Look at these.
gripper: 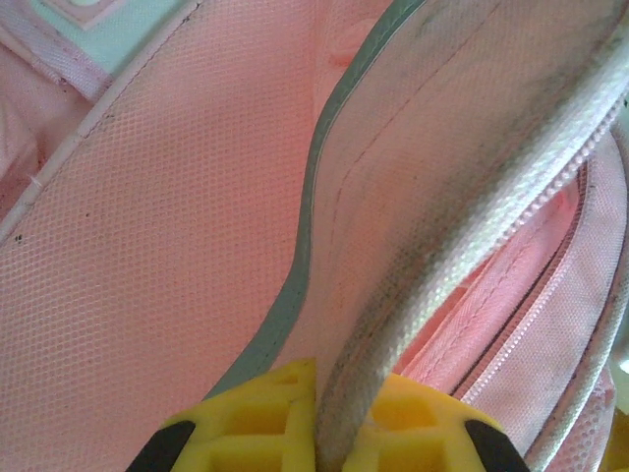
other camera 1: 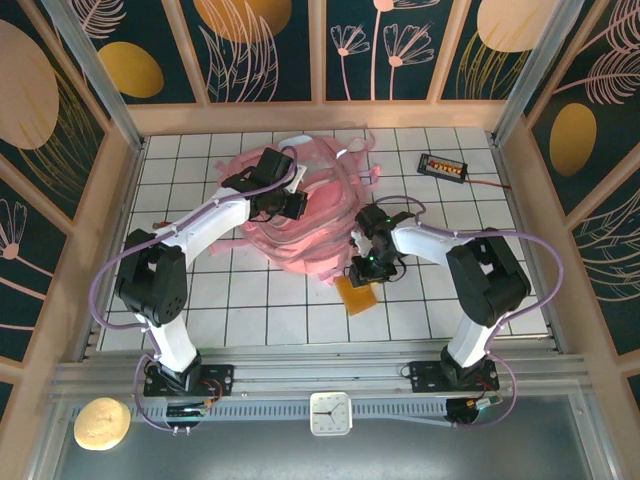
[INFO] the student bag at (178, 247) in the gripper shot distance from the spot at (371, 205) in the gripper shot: 0.106 m
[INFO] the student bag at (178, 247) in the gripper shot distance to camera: 0.165 m
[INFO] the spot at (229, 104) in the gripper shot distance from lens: 0.176 m
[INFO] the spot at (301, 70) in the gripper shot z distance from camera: 0.182 m
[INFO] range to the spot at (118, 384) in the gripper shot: 0.155 m
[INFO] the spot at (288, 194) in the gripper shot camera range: 0.170 m
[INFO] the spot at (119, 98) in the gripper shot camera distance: 0.169 m
